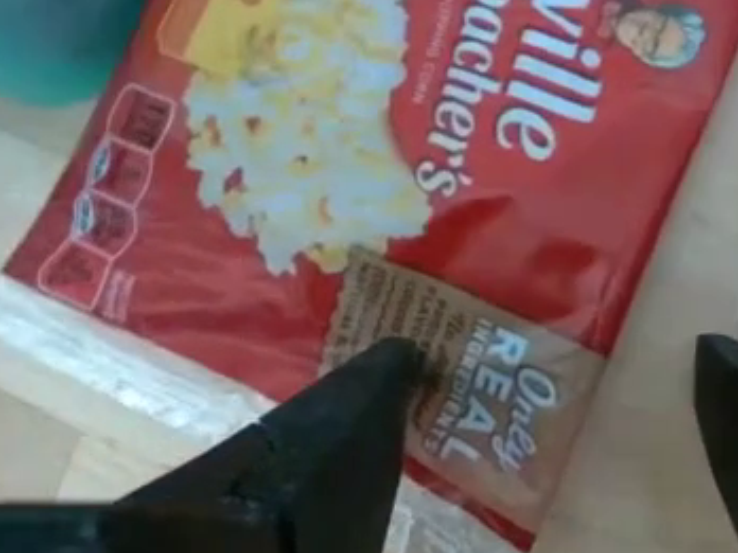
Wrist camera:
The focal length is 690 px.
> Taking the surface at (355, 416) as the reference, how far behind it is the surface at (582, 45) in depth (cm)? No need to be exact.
Approx. 2 cm
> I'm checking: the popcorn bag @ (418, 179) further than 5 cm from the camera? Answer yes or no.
Yes
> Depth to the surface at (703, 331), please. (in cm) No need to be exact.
Approx. 10 cm
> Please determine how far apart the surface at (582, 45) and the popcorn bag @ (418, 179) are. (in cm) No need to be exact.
Approx. 3 cm
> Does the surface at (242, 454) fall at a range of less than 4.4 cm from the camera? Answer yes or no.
No
